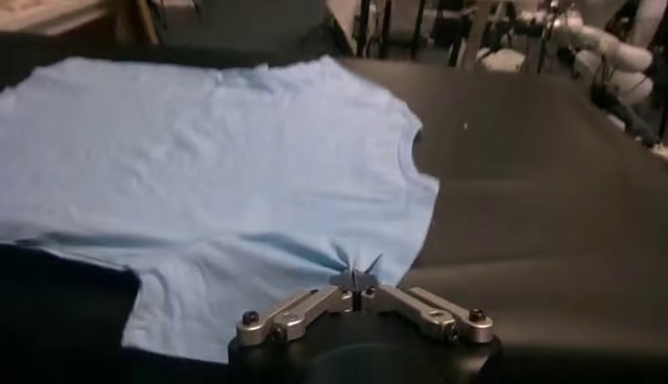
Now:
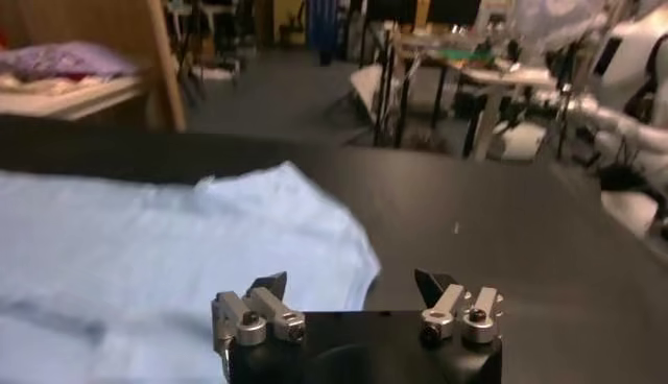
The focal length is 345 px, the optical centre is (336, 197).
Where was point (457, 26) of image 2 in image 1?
out of view
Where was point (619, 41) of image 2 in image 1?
out of view
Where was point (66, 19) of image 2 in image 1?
out of view
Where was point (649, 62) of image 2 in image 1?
out of view
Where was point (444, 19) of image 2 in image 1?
out of view
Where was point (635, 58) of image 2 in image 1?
out of view
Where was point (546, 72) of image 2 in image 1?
out of view
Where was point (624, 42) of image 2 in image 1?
out of view
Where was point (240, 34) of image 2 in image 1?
out of view
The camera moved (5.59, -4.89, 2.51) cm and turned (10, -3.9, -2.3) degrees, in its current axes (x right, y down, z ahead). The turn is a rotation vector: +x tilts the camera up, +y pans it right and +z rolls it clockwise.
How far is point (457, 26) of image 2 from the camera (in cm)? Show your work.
Same point in image 1: out of view, so can't triangulate
Depth ≈ 349.5 cm
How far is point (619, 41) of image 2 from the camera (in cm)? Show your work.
Same point in image 1: out of view, so can't triangulate
Depth ≈ 143.5 cm
